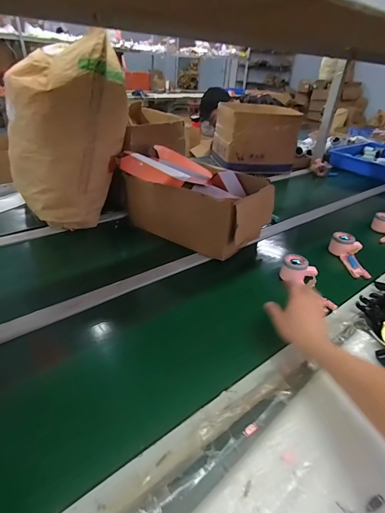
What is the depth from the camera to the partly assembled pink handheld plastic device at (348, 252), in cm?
81.7
